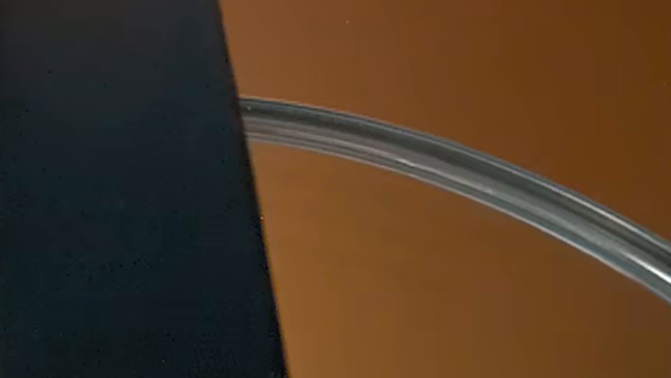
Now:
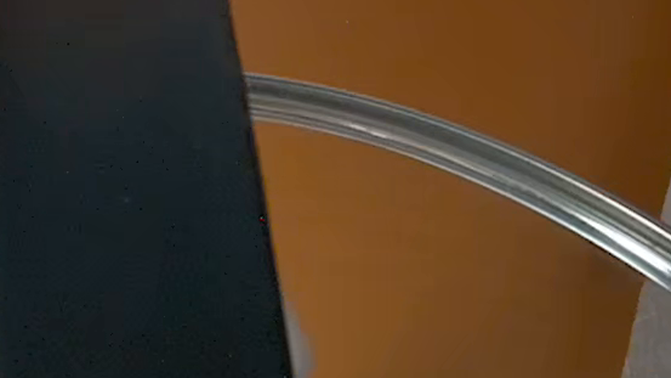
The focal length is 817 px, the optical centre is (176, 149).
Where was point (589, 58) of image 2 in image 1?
out of view
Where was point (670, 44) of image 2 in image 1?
out of view
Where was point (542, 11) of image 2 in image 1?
out of view
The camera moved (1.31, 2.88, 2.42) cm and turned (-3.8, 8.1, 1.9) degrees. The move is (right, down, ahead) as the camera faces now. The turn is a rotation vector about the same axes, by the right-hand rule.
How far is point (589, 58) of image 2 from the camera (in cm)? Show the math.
Same point in image 1: out of view, so can't triangulate
Depth ≈ 66.5 cm
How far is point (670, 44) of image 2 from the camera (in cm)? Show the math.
Same point in image 1: out of view, so can't triangulate
Depth ≈ 66.0 cm
